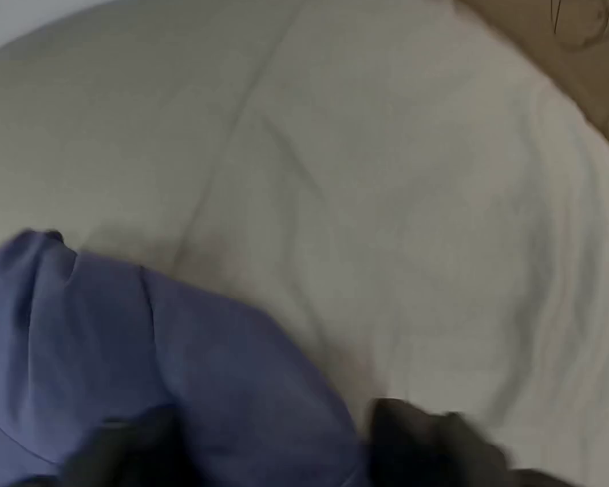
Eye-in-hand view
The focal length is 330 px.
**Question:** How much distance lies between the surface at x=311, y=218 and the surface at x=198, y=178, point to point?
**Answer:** 0.063 metres.

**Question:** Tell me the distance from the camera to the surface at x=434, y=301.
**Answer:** 0.130 metres.

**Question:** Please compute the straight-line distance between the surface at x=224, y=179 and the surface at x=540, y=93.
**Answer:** 0.301 metres.

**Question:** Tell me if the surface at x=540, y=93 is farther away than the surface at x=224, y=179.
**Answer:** Yes.

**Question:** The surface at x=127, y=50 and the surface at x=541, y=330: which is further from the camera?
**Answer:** The surface at x=127, y=50.

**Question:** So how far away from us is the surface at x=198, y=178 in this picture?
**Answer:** 0.161 metres.

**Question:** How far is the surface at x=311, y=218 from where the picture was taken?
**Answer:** 0.149 metres.

